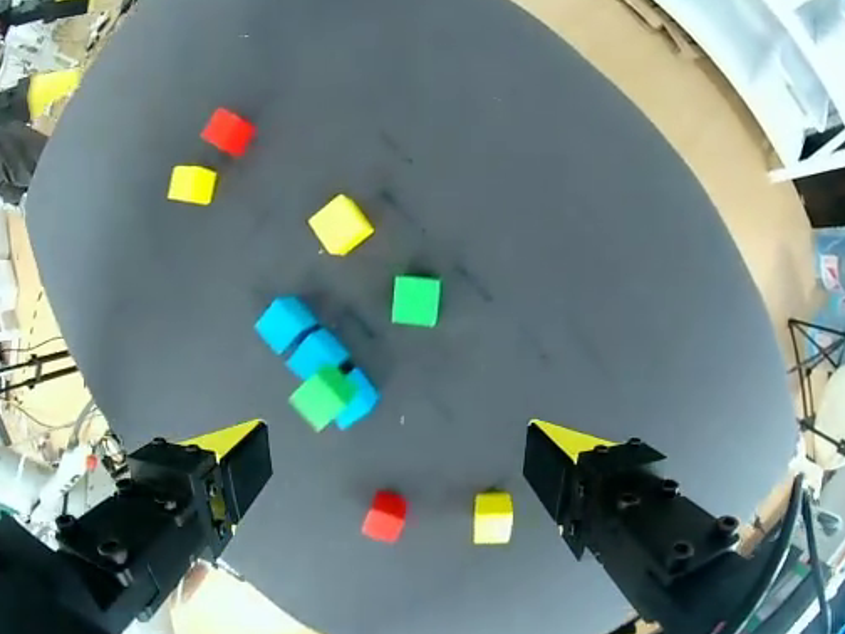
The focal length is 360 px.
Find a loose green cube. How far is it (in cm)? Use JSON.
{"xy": [418, 301], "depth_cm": 23.7}
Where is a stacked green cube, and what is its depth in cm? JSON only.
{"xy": [321, 398], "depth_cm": 22.0}
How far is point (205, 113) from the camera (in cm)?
27.6
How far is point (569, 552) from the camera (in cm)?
26.9
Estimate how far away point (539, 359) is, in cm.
25.9
